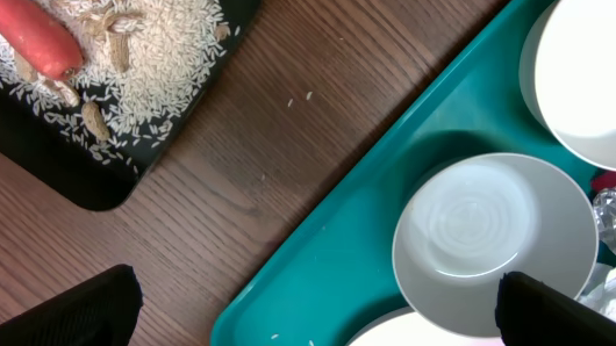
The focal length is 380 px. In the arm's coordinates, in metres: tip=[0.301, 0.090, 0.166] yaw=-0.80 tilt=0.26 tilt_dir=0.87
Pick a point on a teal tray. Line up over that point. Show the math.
Teal tray: pixel (322, 289)
Where the gripper would land: (324, 151)
Gap right in the image ≈ -0.001 m
Gap up in the image ≈ -0.107 m
Image right, in the arm's axes = (cos(yaw), sin(yaw)) = (cos(-0.80), sin(-0.80)) = (0.697, -0.717)
Image up, in the arm's axes = (-sin(yaw), cos(yaw)) = (0.717, 0.697)
Move = gap right × image right + gap up × image up = -0.001 × (0.697, -0.717) + (-0.107) × (0.717, 0.697) = (-0.077, -0.074) m
New position = tip + move = (0.301, 0.090) + (-0.077, -0.074) = (0.224, 0.016) m
Length of the move = √((-0.077)² + (-0.074)²) = 0.107 m
Already lined up (within 0.02 m)? 0.107 ≥ 0.02, so no
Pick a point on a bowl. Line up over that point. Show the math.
Bowl: pixel (498, 220)
Where the gripper would land: (324, 151)
Gap right in the image ≈ 0.122 m
Gap up in the image ≈ -0.044 m
Image right, in the arm's axes = (cos(yaw), sin(yaw)) = (cos(-0.80), sin(-0.80)) = (0.697, -0.717)
Image up, in the arm's axes = (-sin(yaw), cos(yaw)) = (0.717, 0.697)
Move = gap right × image right + gap up × image up = 0.122 × (0.697, -0.717) + (-0.044) × (0.717, 0.697) = (0.053, -0.118) m
New position = tip + move = (0.301, 0.090) + (0.053, -0.118) = (0.354, -0.028) m
Length of the move = √(0.053² + (-0.118)²) = 0.129 m
Already lined up (within 0.02 m)? 0.129 ≥ 0.02, so no
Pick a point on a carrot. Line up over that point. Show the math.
Carrot: pixel (37, 36)
Where the gripper would land: (324, 151)
Gap right in the image ≈ -0.174 m
Gap up in the image ≈ 0.074 m
Image right, in the arm's axes = (cos(yaw), sin(yaw)) = (cos(-0.80), sin(-0.80)) = (0.697, -0.717)
Image up, in the arm's axes = (-sin(yaw), cos(yaw)) = (0.717, 0.697)
Move = gap right × image right + gap up × image up = -0.174 × (0.697, -0.717) + 0.074 × (0.717, 0.697) = (-0.068, 0.176) m
New position = tip + move = (0.301, 0.090) + (-0.068, 0.176) = (0.233, 0.266) m
Length of the move = √((-0.068)² + 0.176²) = 0.189 m
Already lined up (within 0.02 m)? 0.189 ≥ 0.02, so no
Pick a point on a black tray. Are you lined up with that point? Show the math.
Black tray: pixel (98, 186)
Where the gripper would land: (324, 151)
Gap right in the image ≈ -0.158 m
Gap up in the image ≈ -0.025 m
Image right, in the arm's axes = (cos(yaw), sin(yaw)) = (cos(-0.80), sin(-0.80)) = (0.697, -0.717)
Image up, in the arm's axes = (-sin(yaw), cos(yaw)) = (0.717, 0.697)
Move = gap right × image right + gap up × image up = -0.158 × (0.697, -0.717) + (-0.025) × (0.717, 0.697) = (-0.128, 0.096) m
New position = tip + move = (0.301, 0.090) + (-0.128, 0.096) = (0.173, 0.186) m
Length of the move = √((-0.128)² + 0.096²) = 0.160 m
Lined up (within 0.02 m)? 0.160 ≥ 0.02, so no
